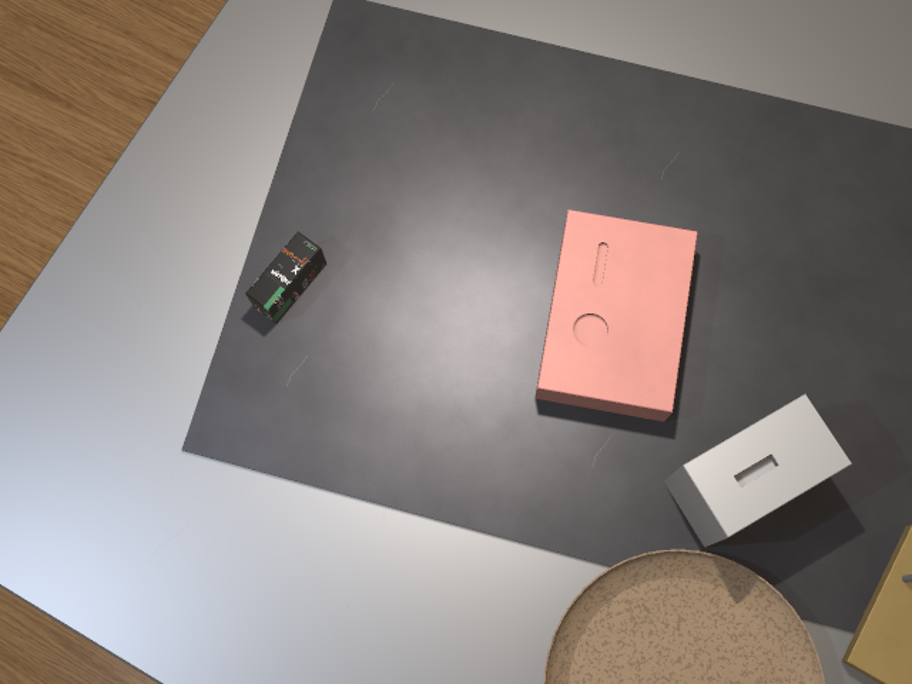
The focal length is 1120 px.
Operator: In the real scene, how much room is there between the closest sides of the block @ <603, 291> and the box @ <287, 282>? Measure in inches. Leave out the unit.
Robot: 6.0
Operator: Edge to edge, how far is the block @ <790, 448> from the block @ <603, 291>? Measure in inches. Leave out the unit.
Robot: 1.3
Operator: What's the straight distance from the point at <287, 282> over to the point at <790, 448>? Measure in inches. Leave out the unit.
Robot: 12.8
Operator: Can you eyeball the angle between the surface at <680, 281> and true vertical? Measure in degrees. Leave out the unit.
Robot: 90
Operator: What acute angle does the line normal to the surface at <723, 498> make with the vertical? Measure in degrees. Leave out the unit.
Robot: 0
